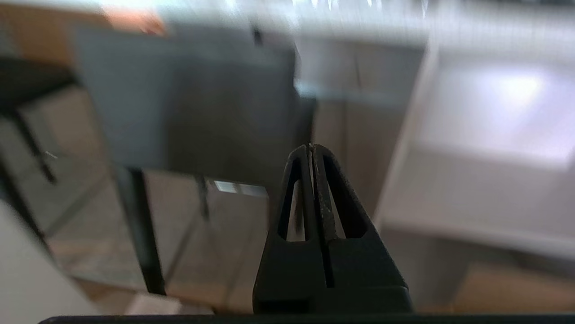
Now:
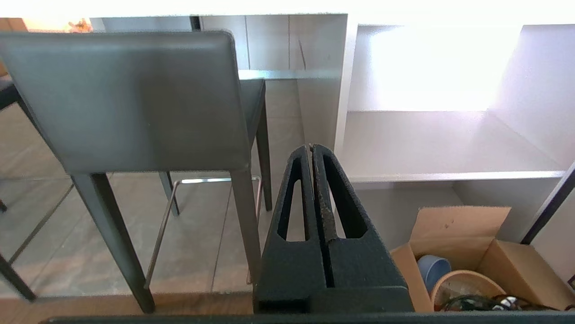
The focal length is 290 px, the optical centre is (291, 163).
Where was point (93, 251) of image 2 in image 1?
[120, 239]
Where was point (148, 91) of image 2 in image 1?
[200, 98]
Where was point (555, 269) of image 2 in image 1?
out of view
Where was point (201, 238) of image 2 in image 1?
[224, 248]
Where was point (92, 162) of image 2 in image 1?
[134, 158]
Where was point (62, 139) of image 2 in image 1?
[111, 131]
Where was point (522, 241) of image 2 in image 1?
out of view
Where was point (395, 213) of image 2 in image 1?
[435, 265]
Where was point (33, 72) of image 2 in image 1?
[98, 64]
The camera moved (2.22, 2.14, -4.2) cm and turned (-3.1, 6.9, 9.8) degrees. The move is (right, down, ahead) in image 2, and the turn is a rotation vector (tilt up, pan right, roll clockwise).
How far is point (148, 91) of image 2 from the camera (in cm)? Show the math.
Same point in image 1: (200, 98)
Lens distortion: small
Corrected for the turn = (200, 98) rotated by (3.1, -6.9, -9.8) degrees = (147, 98)
Parallax in y = 98 - 91 = 7 px, too small to triangulate
Estimated depth ≈ 48.0 cm
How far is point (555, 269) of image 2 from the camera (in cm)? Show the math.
Same point in image 1: out of view, so can't triangulate
Estimated depth ≈ 75.5 cm
